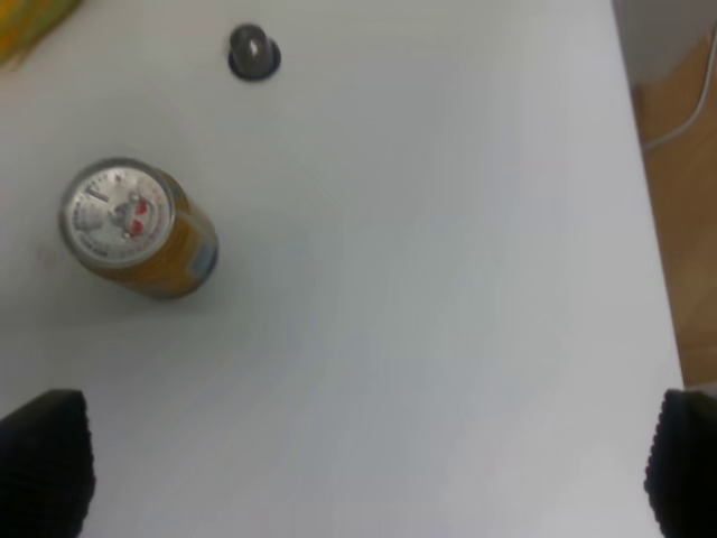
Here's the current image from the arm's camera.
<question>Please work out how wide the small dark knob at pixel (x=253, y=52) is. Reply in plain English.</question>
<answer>A grasp on the small dark knob at pixel (x=253, y=52) requires a jaw opening of about 37 mm.</answer>
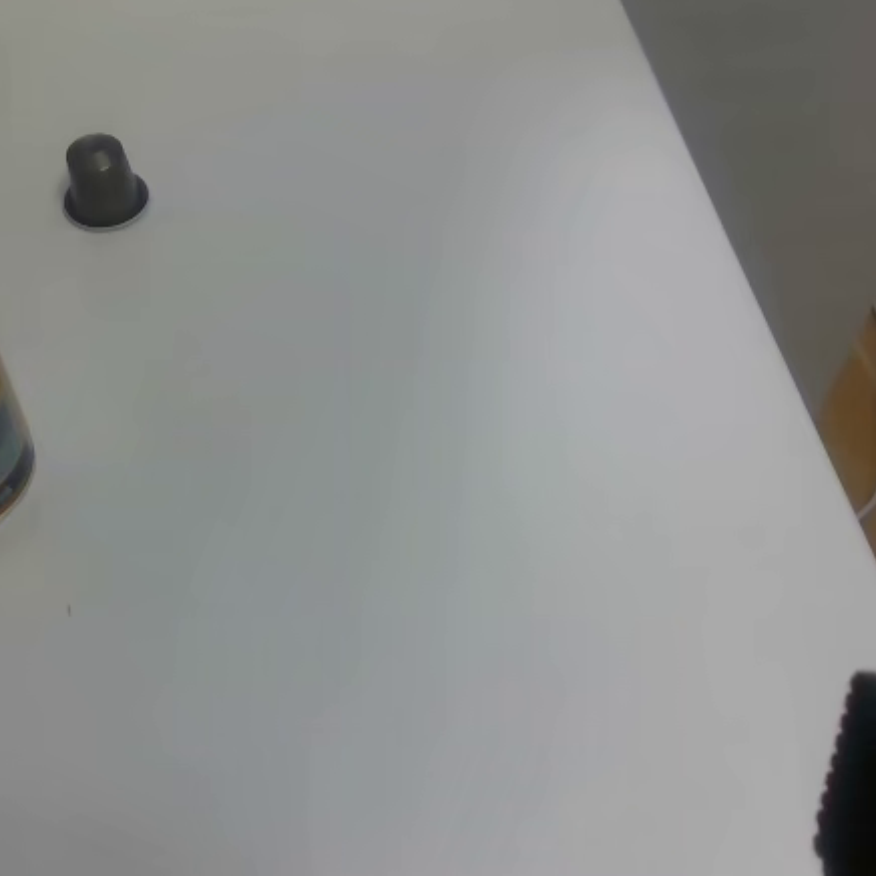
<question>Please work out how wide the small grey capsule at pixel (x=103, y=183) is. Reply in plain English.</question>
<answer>A grasp on the small grey capsule at pixel (x=103, y=183) requires a jaw opening of about 33 mm.</answer>
